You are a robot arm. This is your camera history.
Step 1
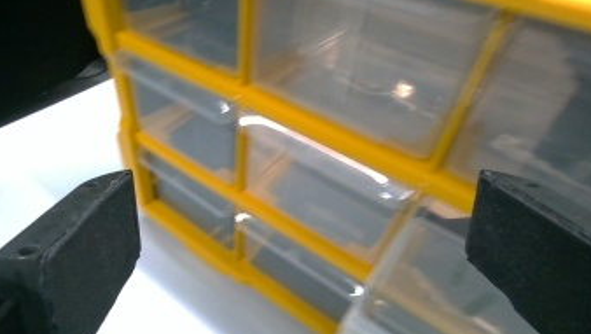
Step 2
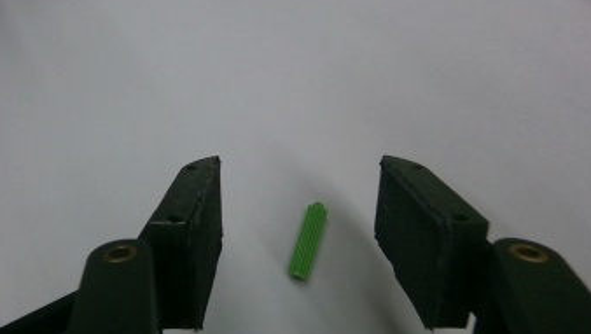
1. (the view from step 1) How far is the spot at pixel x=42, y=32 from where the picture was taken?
The depth is 0.612 m.
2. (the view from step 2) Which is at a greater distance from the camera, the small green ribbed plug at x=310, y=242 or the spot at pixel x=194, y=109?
The spot at pixel x=194, y=109, by depth.
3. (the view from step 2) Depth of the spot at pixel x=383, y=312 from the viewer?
Approximately 0.117 m.
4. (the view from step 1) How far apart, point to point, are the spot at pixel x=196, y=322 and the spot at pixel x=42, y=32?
My estimate is 0.577 m.
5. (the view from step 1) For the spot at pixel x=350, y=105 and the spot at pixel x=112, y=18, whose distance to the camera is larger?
The spot at pixel x=112, y=18.
